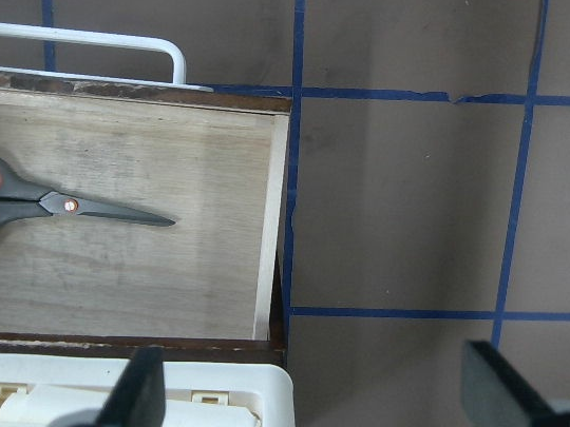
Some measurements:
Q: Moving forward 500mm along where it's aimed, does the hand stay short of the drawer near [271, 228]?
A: no
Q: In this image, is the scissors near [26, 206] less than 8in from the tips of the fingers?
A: no
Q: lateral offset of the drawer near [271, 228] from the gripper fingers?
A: 1.3cm left
